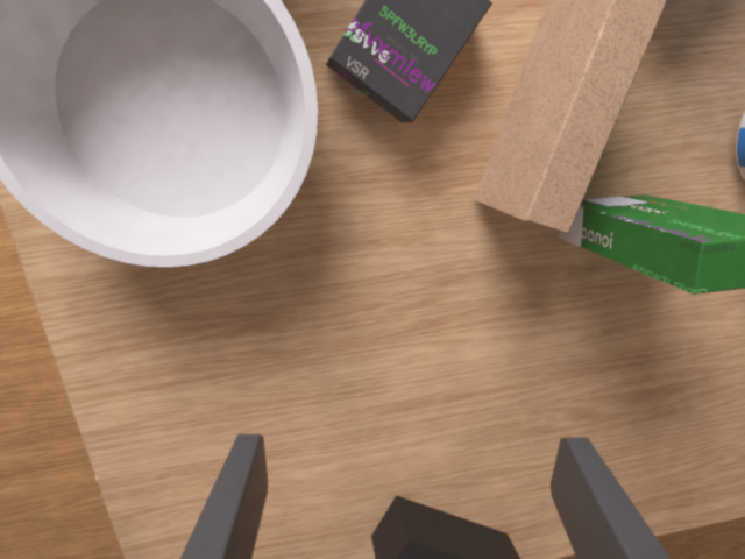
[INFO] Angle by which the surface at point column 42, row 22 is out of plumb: 14 deg
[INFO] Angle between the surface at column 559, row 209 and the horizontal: 0 deg
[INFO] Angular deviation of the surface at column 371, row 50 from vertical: 90 deg
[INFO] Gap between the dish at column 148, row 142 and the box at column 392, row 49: 1.3 centimetres
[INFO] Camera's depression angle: 71 deg
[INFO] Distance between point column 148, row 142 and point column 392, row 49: 11.9 centimetres
